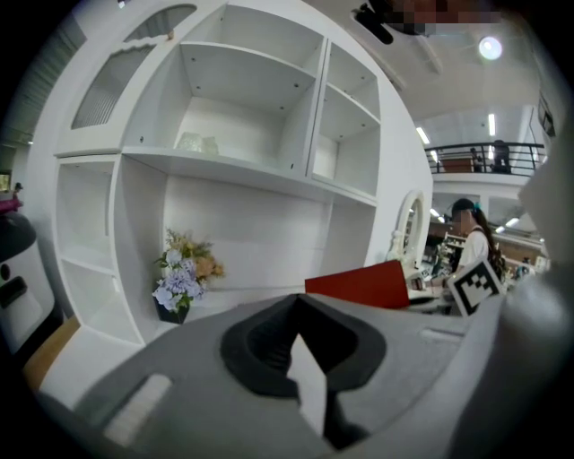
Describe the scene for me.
A white shelving unit with open compartments stands in a large indoor space, with a pot of flowers and a flat red object near it. A person with long hair is in the background by a black and white patterned marker, and there is an upper level with a dark railing. Dark gripper parts are visible at the bottom of the view.
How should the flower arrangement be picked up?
Hold it gently by its dark pot so the petals and stems aren't crushed.
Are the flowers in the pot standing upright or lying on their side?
Standing upright
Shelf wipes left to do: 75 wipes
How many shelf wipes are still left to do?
75 wipes
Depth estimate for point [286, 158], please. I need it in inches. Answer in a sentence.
That's 15.3 inches.
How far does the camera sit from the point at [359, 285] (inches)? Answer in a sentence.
The camera is 9.3 inches from the point at [359, 285].
